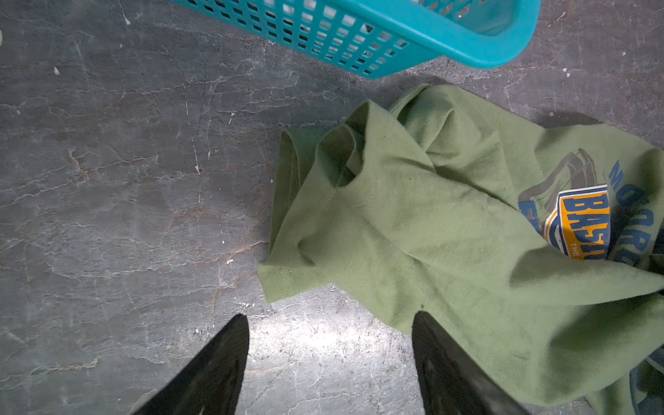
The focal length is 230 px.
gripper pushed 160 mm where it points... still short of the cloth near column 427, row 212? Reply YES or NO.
NO
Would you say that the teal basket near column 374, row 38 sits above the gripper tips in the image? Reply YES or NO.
YES.
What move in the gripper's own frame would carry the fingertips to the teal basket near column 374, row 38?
27 mm to the right, 106 mm up and 98 mm forward from the fingertips.
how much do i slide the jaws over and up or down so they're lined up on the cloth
I'd say 66 mm to the right and 11 mm up.
